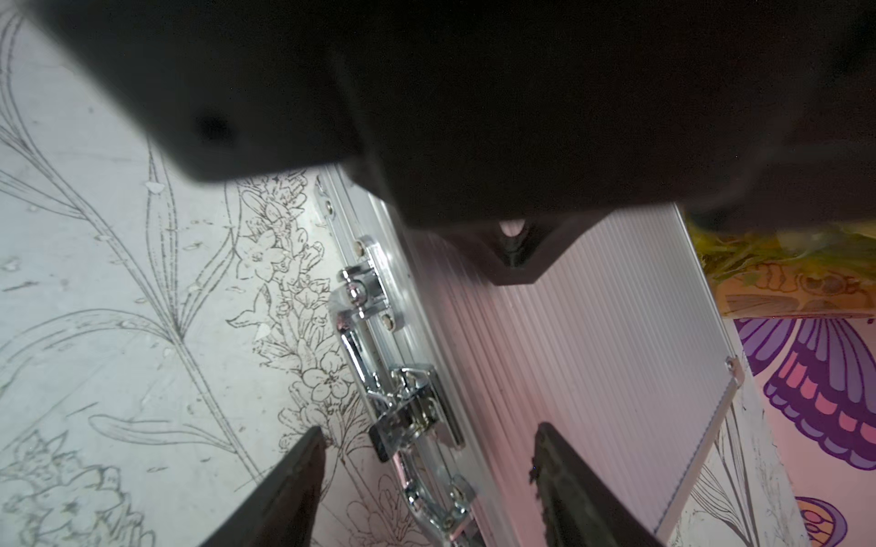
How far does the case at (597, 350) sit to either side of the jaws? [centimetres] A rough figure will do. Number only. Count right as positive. 8
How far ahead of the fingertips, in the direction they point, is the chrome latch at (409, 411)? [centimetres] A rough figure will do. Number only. 2
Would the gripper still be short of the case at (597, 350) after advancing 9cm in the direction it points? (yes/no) No
